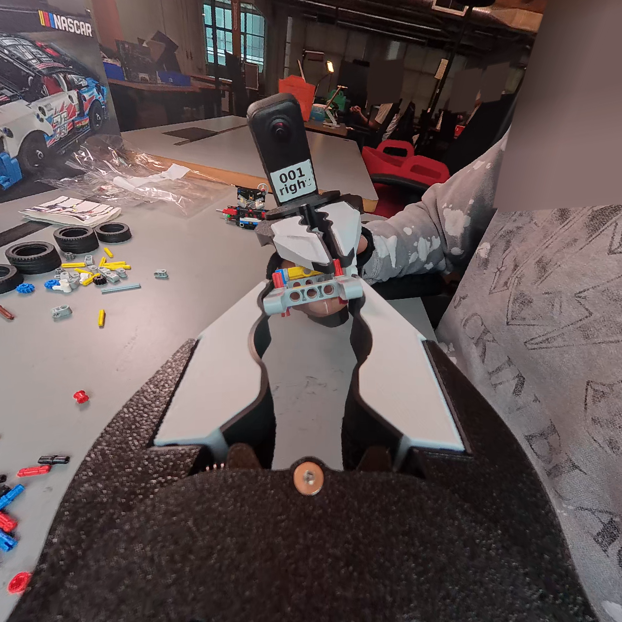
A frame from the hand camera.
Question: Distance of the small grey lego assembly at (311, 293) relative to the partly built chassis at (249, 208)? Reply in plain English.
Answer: The distance from the partly built chassis at (249, 208) to the small grey lego assembly at (311, 293) is 42.9 cm.

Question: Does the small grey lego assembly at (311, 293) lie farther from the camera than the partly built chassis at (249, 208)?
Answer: Nope

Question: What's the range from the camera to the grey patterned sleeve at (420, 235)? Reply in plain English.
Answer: In this image, the depth of the grey patterned sleeve at (420, 235) is roughly 36.5 cm.

